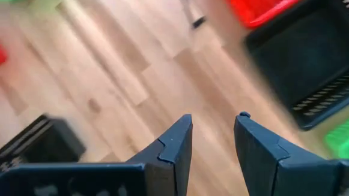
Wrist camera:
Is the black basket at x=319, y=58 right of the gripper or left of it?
My answer: right.
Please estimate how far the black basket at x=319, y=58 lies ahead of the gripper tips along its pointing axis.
I'd say 29.5 centimetres.
